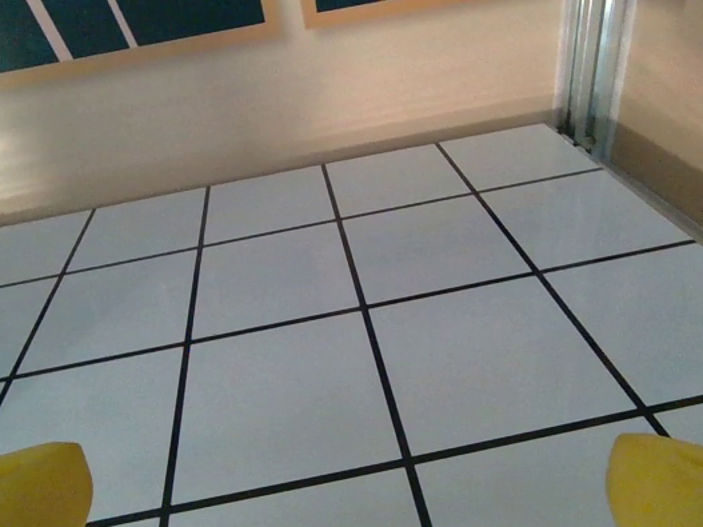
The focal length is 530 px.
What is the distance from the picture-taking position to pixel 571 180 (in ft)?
1.263

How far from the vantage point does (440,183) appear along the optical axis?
40.6 centimetres

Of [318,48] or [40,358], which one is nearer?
[40,358]

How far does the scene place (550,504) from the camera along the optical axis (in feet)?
0.633

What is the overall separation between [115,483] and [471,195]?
0.952 feet

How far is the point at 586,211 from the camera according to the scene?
1.148 feet

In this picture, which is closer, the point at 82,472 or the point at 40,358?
the point at 82,472

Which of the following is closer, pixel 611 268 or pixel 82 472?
pixel 82 472

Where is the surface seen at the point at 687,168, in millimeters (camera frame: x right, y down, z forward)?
(245, -69, 392)

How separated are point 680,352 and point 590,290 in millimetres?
55

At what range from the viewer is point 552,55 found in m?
0.473

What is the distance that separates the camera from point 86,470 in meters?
0.092

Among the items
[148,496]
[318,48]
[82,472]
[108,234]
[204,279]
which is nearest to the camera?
[82,472]

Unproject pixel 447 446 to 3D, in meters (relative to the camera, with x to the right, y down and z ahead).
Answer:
(0.040, 0.076, 0.218)

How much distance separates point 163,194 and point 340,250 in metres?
0.219

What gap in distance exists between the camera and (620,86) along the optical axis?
45.4 cm

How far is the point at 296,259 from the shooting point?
345 mm

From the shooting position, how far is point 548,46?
0.469 metres

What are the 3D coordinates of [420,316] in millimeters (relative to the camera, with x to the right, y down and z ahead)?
(37, 29, 286)

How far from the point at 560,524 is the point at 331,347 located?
0.131 metres

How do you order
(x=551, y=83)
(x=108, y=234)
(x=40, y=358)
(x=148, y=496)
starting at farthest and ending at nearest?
(x=551, y=83) → (x=108, y=234) → (x=40, y=358) → (x=148, y=496)

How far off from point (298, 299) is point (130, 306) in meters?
0.109

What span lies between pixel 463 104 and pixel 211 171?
0.774 feet
